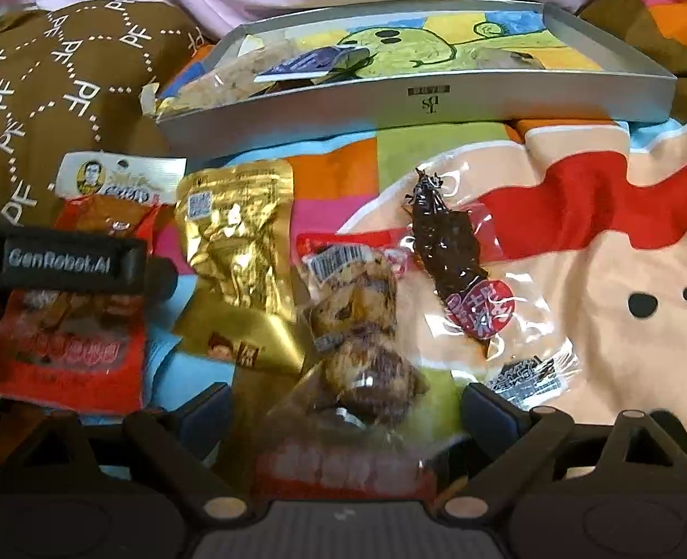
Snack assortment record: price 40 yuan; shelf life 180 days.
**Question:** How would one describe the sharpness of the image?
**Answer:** The image is somewhat soft and grainy, so most of the small print on the packaging is difficult to read.

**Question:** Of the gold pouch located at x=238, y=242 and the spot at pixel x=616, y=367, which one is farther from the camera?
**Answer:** the gold pouch located at x=238, y=242

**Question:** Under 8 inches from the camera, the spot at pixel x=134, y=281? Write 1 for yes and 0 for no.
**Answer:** 1

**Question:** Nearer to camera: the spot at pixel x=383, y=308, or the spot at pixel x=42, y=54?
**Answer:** the spot at pixel x=383, y=308

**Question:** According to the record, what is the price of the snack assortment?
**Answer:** The price of the snack assortment is 40 yuan.

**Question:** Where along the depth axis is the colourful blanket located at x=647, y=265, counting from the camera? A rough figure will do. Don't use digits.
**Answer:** six inches

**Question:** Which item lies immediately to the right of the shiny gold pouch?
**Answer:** The clear packet of brown, rounded pieces

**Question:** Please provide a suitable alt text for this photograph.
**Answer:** Several packaged snacks lie on a colourful fabric in front of a shallow open box, with a black gripper in the foreground.

